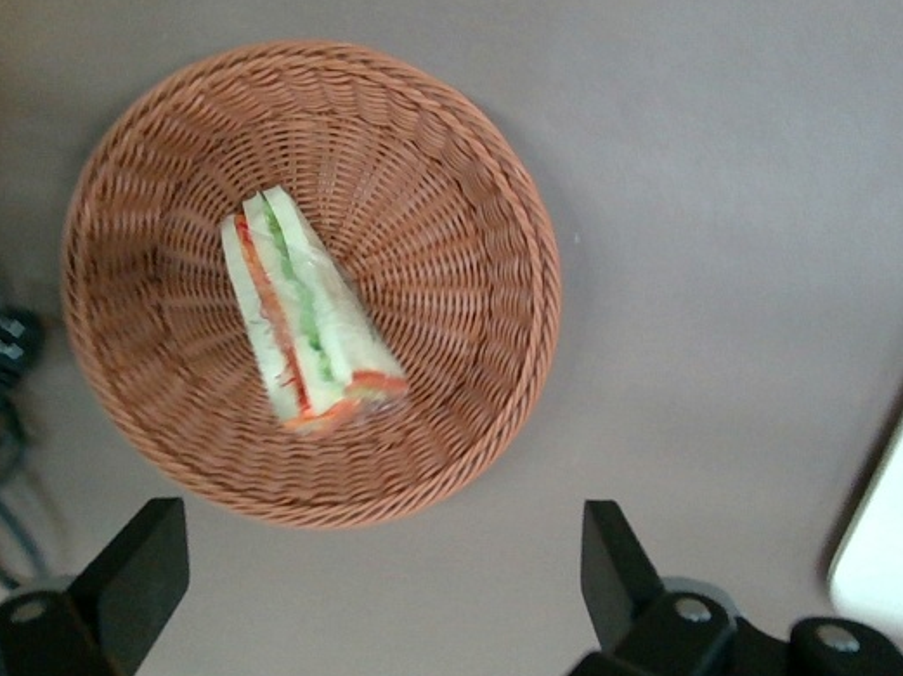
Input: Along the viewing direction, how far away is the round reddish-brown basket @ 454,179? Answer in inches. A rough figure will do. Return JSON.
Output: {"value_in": 16}
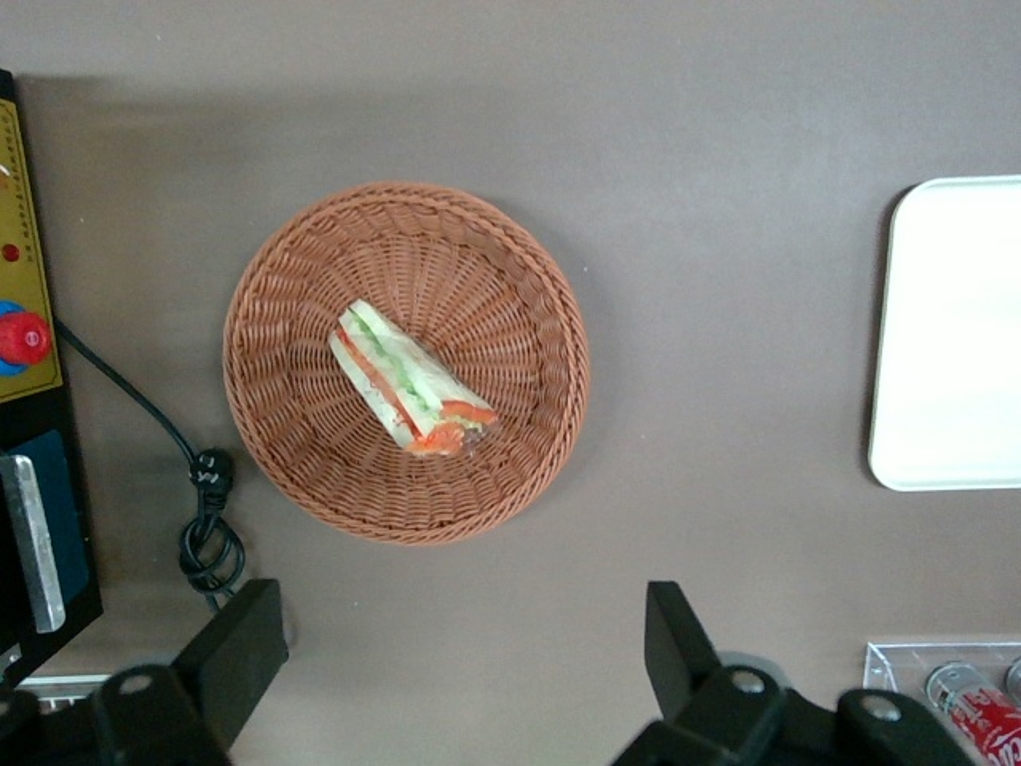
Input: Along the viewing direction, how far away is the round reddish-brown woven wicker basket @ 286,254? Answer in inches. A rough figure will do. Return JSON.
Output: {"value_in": 19}
